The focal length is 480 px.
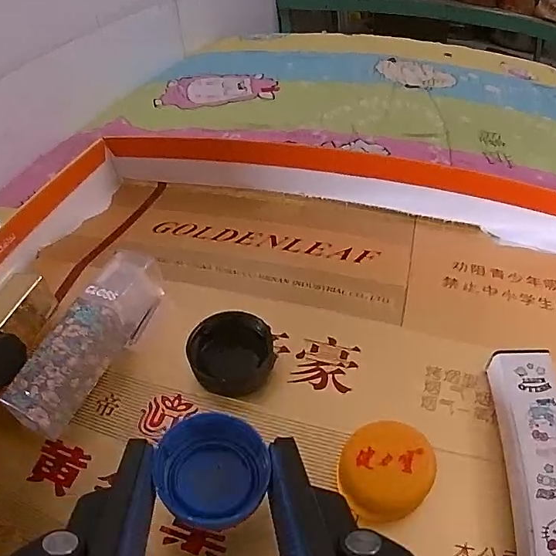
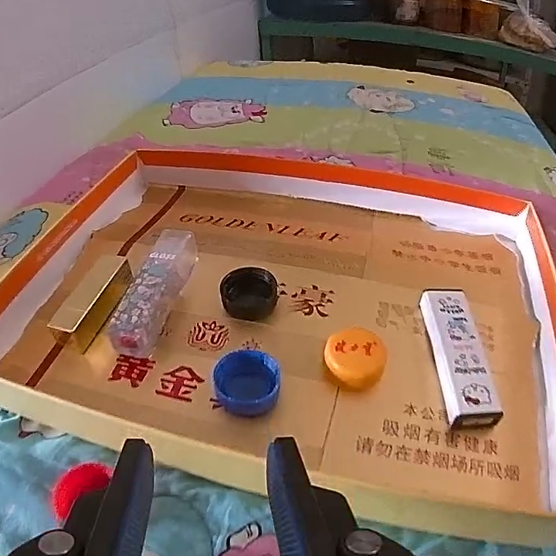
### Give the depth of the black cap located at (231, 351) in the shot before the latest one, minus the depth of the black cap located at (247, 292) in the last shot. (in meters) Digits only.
-0.084

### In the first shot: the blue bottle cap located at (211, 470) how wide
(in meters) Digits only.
0.030

